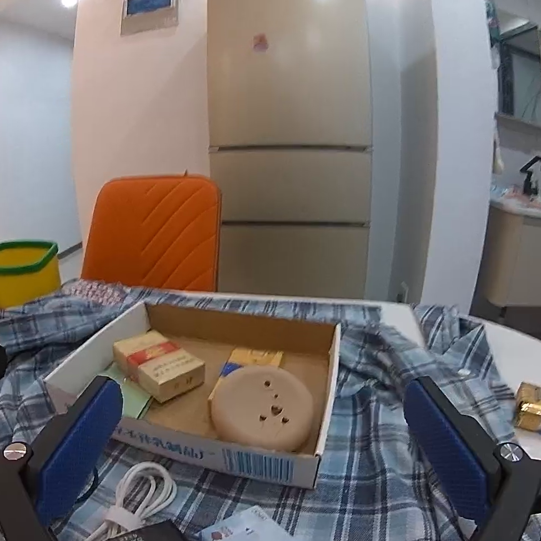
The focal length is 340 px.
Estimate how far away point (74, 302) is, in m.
0.427
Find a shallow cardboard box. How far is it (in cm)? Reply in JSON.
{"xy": [178, 420], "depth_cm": 27.5}
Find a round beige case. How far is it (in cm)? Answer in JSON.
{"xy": [261, 407], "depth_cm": 25.6}
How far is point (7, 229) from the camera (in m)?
2.309
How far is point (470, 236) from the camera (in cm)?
109.7
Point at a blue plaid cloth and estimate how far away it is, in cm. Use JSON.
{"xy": [379, 517], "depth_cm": 17.8}
